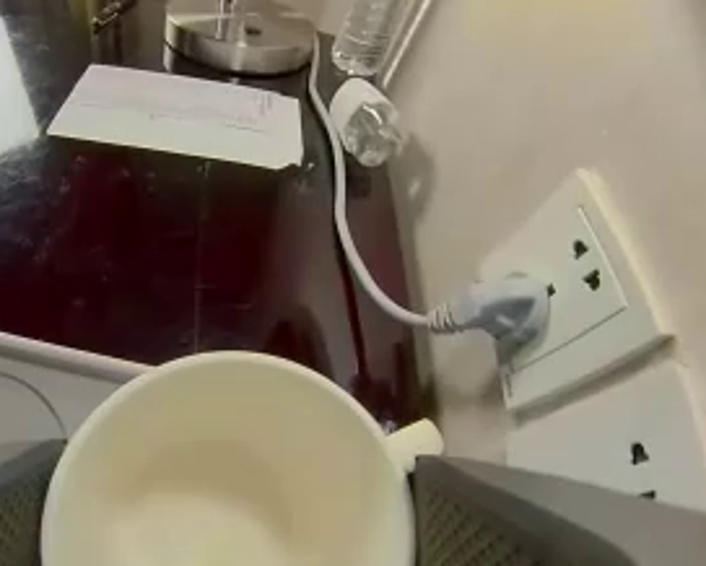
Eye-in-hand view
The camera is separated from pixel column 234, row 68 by 36.2 cm.
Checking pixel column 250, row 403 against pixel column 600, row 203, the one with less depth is pixel column 250, row 403.
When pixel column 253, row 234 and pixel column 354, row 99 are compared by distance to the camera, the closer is pixel column 253, row 234.
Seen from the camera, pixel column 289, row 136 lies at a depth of 32.9 cm.
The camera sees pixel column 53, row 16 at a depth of 31.8 cm.
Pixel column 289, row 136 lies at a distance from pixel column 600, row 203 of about 24.8 cm.
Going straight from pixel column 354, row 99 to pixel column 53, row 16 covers 38.7 cm.
